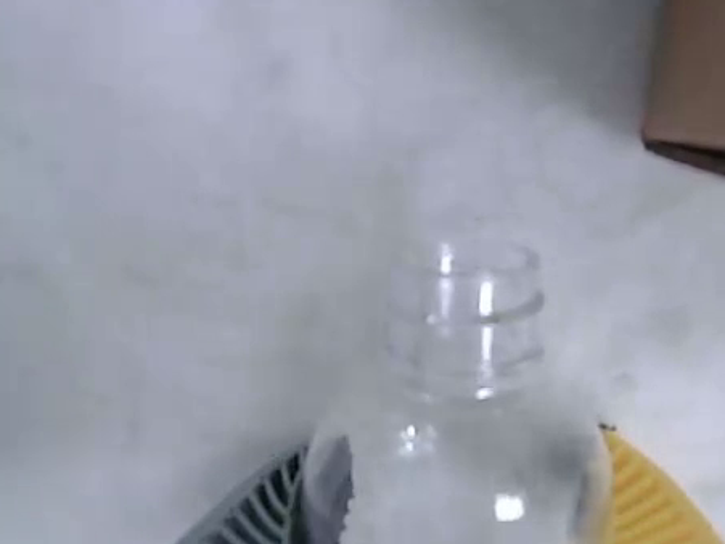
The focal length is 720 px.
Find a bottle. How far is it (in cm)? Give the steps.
Pixel: (455, 485)
Edges: (304, 484), (608, 484)
Span in the image = 608 − 304 = 304 px
Real span ≈ 5.5 cm
Distance from the camera = focal length × real span ÷ span in the image = 720 × 5.5 ÷ 304 = 13.0 cm
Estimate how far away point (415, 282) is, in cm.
11.8
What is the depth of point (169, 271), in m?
0.12
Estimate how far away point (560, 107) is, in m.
0.11
